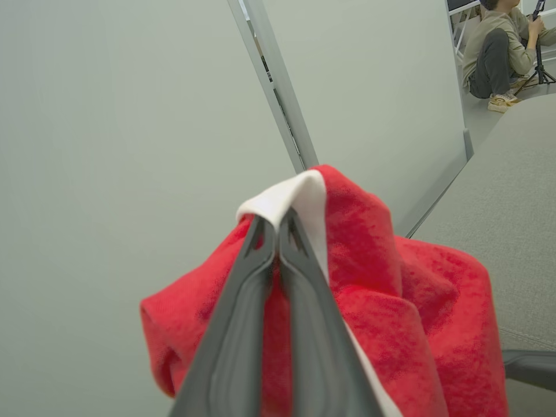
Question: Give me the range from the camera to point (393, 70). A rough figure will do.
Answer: around 92 centimeters

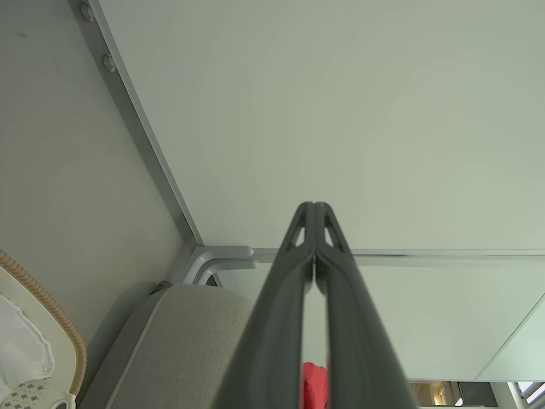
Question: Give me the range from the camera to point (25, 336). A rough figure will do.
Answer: around 40 centimeters

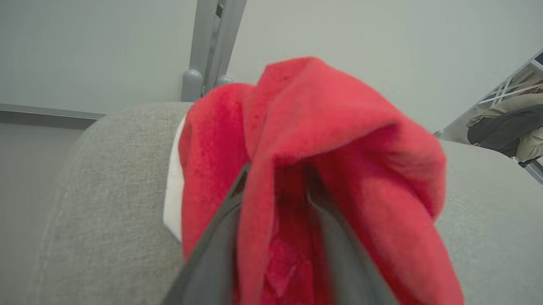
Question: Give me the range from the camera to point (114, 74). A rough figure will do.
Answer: around 41 centimeters

